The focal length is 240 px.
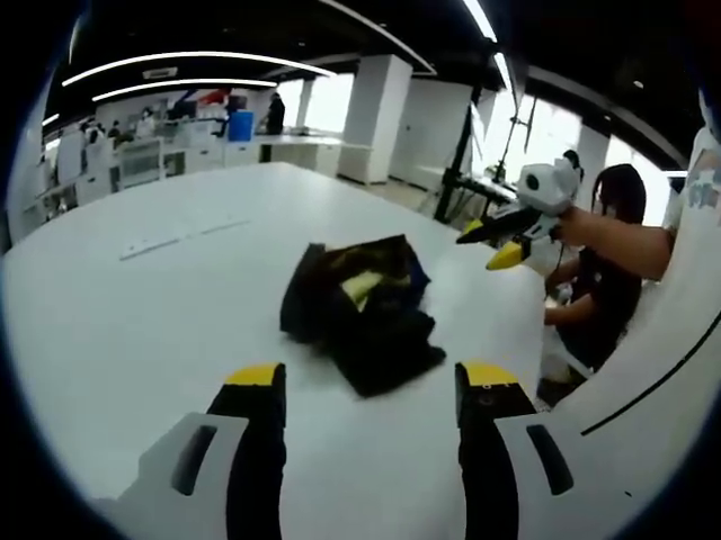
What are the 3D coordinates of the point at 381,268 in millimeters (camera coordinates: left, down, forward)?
(-13, 4, 262)

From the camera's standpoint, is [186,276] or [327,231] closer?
[186,276]

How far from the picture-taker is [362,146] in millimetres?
3491

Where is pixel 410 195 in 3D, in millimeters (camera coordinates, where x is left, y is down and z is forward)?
(-742, -1268, 4190)

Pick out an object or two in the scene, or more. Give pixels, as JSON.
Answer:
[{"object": "table", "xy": [135, 327]}]

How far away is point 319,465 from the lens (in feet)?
0.432

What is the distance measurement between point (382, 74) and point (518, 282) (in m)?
4.268

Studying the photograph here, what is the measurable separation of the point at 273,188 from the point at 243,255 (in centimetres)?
39.8

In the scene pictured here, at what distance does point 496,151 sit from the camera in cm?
361.4

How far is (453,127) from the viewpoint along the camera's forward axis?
3879 mm

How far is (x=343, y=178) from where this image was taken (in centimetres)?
426.1

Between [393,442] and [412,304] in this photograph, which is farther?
[412,304]

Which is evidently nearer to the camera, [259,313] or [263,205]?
[259,313]

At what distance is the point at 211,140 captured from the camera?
1673mm

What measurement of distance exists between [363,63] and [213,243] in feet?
15.239

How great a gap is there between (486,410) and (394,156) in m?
5.288

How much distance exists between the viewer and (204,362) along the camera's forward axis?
6.95 inches

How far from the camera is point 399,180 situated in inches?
192.94
